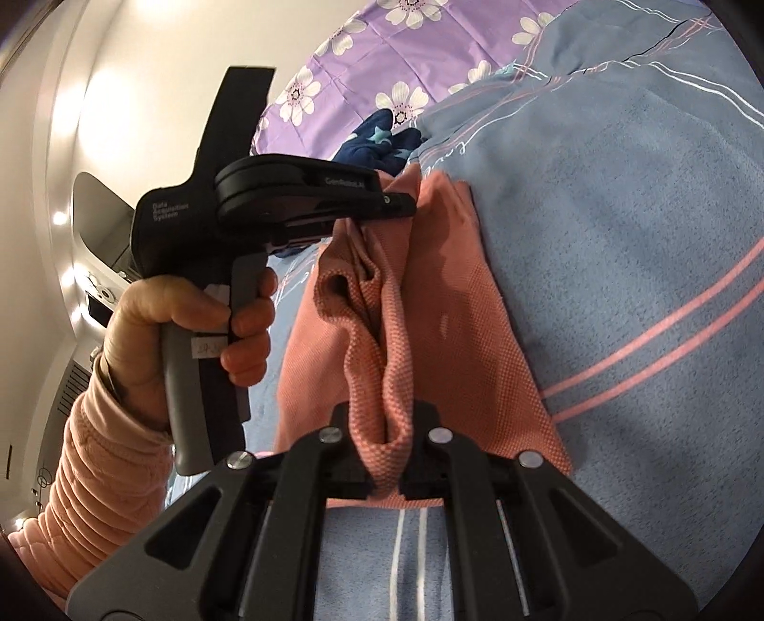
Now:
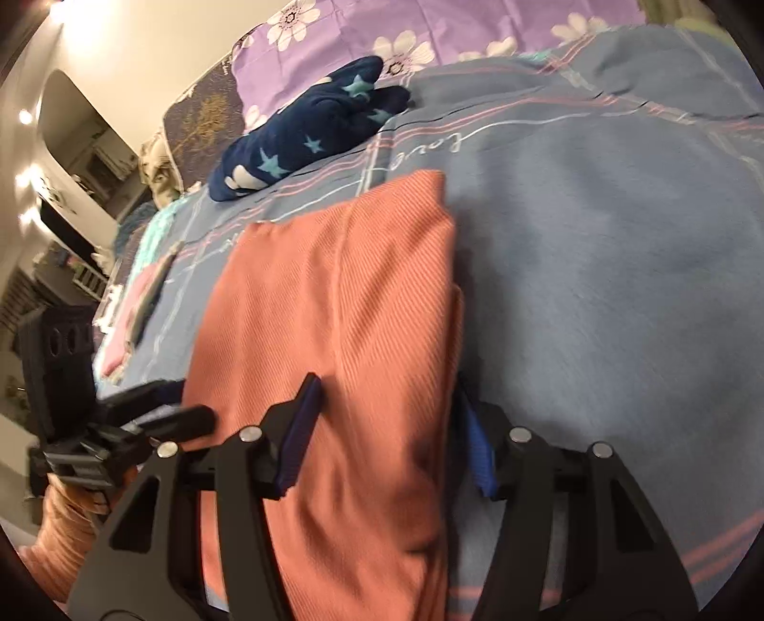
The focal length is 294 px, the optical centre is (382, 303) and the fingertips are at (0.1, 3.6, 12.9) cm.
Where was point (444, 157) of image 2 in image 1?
[456, 158]
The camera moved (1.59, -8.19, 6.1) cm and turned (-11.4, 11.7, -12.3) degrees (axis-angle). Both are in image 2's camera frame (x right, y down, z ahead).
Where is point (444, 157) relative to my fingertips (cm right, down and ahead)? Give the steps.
Match in image 1: (456, 158)
Lens distortion: too large to triangulate
Depth ≈ 19.4 cm
Right of the camera ≈ 4.6 cm
Down from the camera ≈ -10.7 cm
Offset = (right, down, depth) - fingertips = (4.6, -10.7, 19.4) - (0.1, 3.6, 12.9) = (4.5, -14.3, 6.5) cm
Would closing now pinch that exact spot? no
